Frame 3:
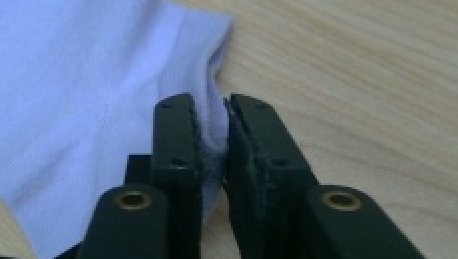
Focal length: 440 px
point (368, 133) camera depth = 135mm.
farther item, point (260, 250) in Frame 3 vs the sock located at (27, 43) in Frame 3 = The sock located at (27, 43) in Frame 3.
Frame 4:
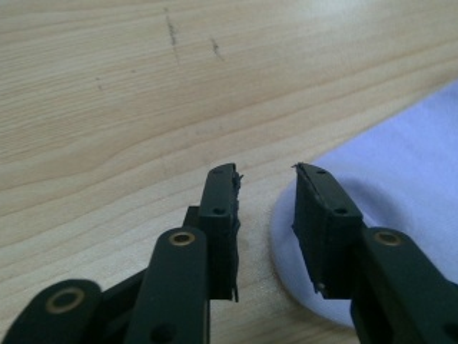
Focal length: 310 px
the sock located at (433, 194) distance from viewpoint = 125mm.
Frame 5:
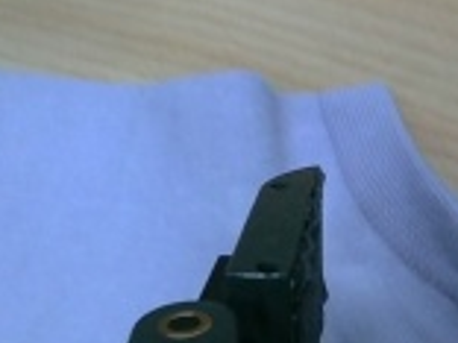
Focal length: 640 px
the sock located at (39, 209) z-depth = 149mm.
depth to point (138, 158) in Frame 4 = 143mm.
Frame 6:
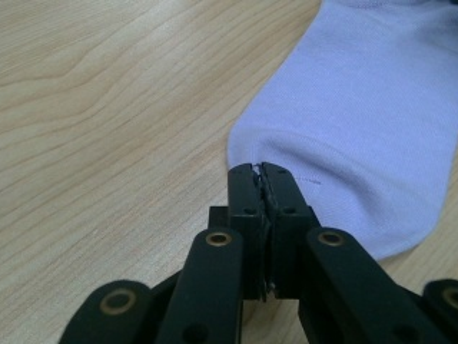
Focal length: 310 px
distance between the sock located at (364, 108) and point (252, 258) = 83mm.
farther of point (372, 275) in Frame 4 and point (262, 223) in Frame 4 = Point (262, 223) in Frame 4.
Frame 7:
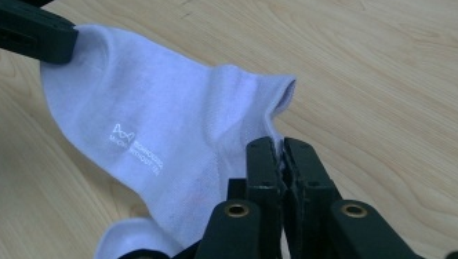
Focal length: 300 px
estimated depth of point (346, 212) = 66mm.
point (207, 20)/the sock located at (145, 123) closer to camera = The sock located at (145, 123).
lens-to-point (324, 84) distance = 243mm.
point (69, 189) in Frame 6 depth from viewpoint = 114mm.
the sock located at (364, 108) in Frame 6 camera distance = 124mm.
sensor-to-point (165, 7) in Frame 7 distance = 346mm.
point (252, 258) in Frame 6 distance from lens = 75mm.
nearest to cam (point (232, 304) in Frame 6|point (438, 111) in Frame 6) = Point (232, 304) in Frame 6.
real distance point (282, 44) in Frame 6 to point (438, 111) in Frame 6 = 78mm.
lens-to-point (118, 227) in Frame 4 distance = 131mm.
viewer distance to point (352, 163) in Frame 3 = 132mm.
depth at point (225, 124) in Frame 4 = 147mm.
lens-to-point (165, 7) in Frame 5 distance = 180mm.
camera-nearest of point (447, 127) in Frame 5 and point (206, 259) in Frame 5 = Point (206, 259) in Frame 5.
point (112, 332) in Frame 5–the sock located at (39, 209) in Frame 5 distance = 35mm.
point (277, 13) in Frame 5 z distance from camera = 173mm.
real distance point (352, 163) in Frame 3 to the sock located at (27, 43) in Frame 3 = 115mm.
